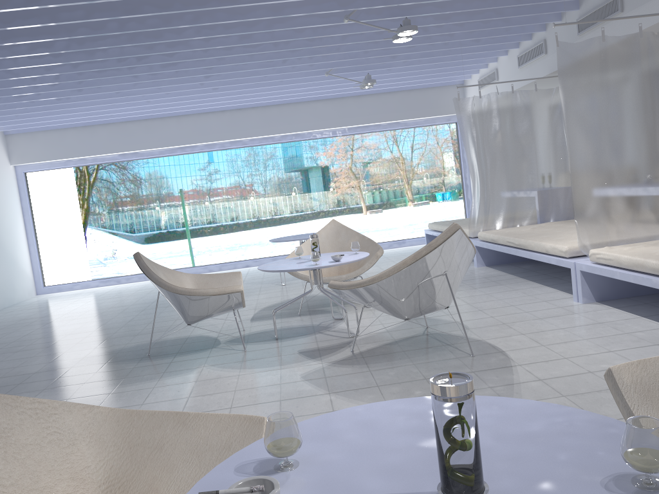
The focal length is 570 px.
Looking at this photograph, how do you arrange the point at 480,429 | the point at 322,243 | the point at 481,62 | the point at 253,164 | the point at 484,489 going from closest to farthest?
1. the point at 484,489
2. the point at 480,429
3. the point at 322,243
4. the point at 481,62
5. the point at 253,164

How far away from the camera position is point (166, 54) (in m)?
5.52

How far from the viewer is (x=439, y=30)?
5.72 metres

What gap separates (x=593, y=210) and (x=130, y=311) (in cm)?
469

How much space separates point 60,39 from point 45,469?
440cm

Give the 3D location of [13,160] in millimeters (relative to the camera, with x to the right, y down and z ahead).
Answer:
(-4719, -1291, 8514)

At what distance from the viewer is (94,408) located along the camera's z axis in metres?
1.48

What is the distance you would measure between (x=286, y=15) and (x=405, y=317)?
2.69 meters

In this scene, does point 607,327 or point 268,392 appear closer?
point 268,392

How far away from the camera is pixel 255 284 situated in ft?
23.2

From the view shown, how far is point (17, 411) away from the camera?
1371mm

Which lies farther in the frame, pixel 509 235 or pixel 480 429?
pixel 509 235

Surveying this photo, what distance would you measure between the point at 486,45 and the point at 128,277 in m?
6.16

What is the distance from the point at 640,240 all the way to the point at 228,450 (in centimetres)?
379

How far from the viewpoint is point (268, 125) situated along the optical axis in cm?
878

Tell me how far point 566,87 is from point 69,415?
12.4 feet

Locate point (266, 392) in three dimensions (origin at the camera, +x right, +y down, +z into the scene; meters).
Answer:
(-0.33, 0.77, 3.03)

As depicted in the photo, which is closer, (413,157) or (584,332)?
(584,332)

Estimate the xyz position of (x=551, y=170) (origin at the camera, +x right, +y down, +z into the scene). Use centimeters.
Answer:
(247, -85, 637)

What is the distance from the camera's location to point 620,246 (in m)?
3.88

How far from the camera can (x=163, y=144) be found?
8672 mm

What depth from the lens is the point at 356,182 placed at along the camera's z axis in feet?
35.2

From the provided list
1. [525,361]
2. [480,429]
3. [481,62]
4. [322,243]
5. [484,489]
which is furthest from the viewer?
[481,62]
